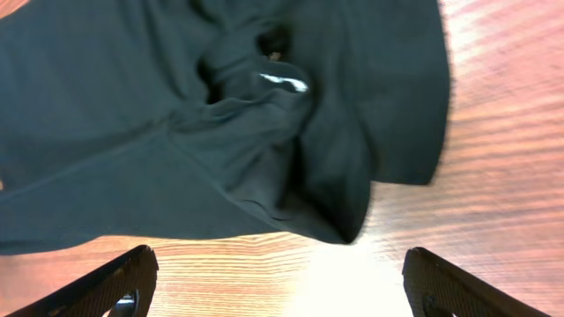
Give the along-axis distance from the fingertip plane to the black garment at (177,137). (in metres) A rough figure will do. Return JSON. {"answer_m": 0.19}
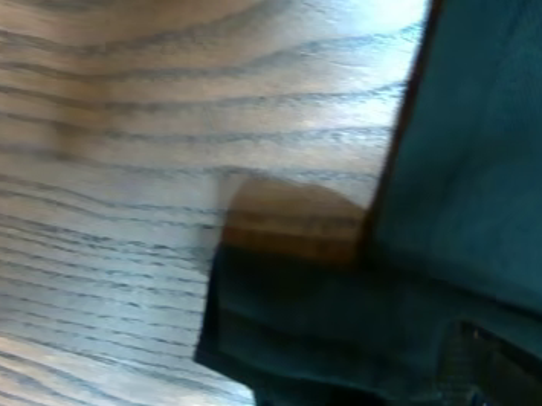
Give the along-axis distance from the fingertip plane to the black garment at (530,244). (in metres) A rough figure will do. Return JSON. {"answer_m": 0.03}
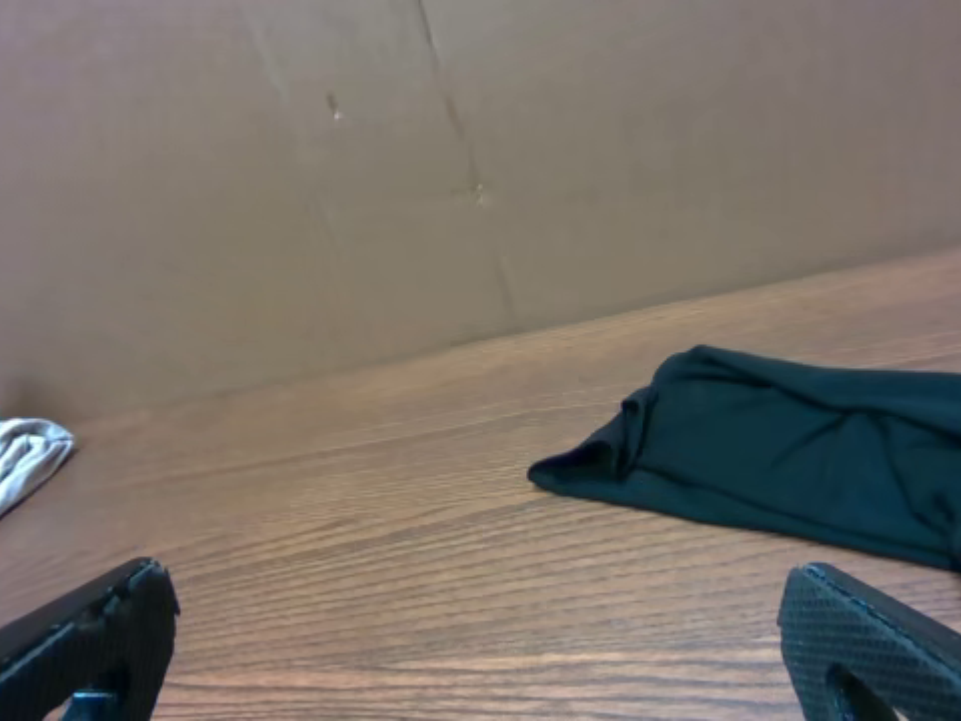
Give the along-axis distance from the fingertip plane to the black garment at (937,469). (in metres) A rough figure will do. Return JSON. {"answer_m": 0.19}
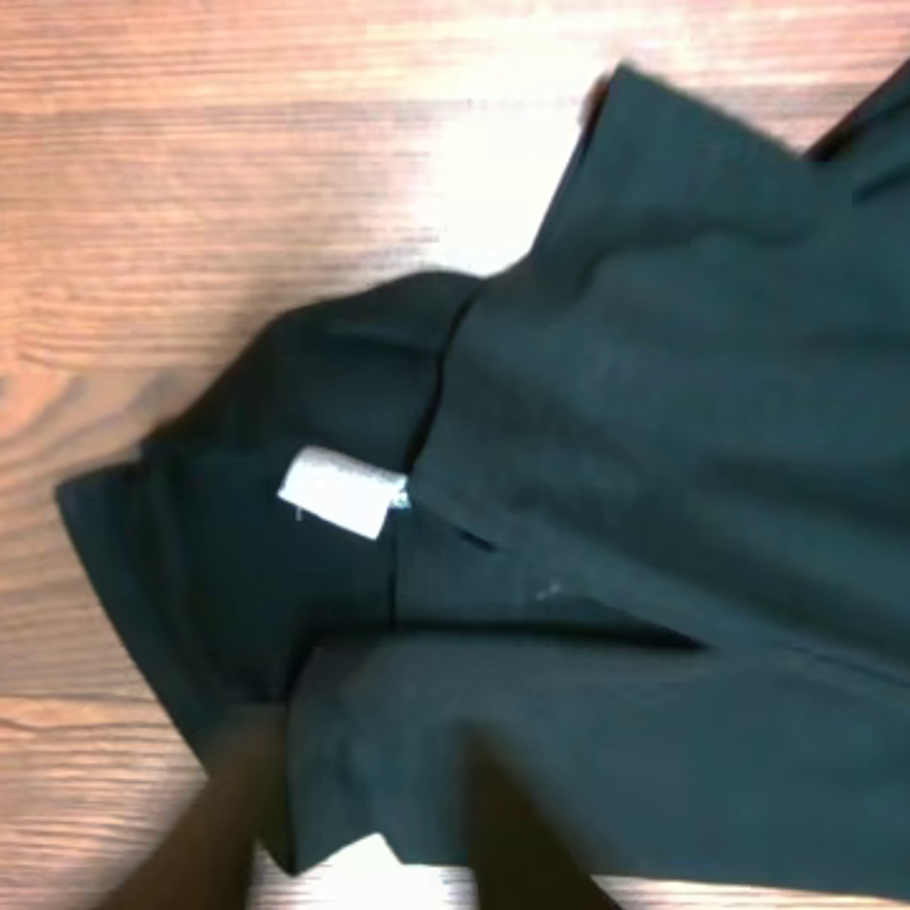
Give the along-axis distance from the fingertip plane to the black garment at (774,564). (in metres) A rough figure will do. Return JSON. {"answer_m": 0.15}
